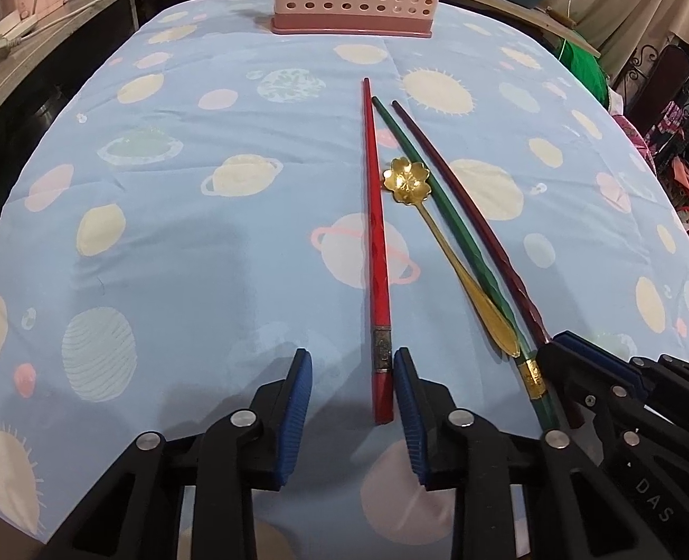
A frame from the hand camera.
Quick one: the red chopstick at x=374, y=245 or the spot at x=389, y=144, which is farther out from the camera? I think the spot at x=389, y=144.
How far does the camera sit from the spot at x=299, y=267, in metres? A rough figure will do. I'd say 0.15 metres.
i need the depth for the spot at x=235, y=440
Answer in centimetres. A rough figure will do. Its depth is about 7 centimetres.
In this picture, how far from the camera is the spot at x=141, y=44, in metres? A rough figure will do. 0.25 metres.
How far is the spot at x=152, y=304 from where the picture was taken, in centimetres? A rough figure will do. Roughly 13 centimetres from the viewpoint.
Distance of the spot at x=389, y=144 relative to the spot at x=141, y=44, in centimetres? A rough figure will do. Around 34 centimetres, point to point.
